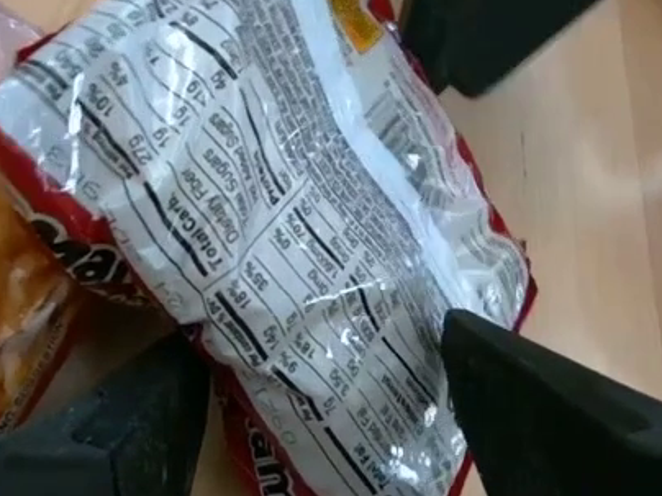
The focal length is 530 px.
Input: If I'm looking through this camera, how far away is the spot at pixel (421, 139) in cm?
Output: 12.4
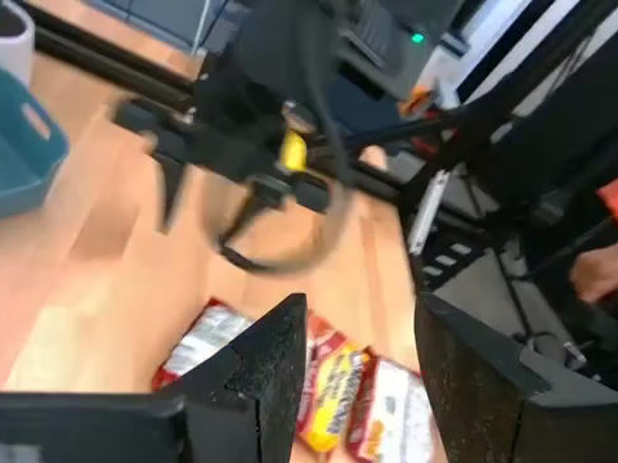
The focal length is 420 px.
Input: If I'm looking through this camera, how far away is the spot at pixel (112, 58) in cm?
Output: 63.4
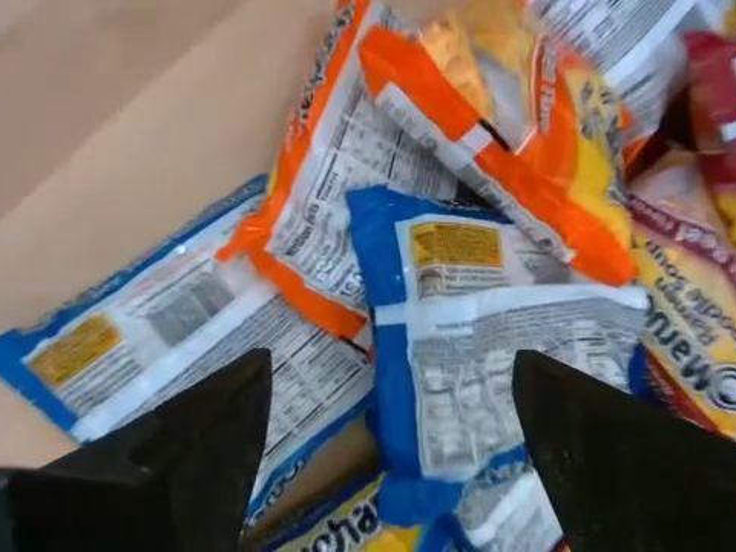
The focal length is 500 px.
Input: If I'm looking through this camera, how far away is the blue-white packet at (463, 345) in cm?
Output: 17.1
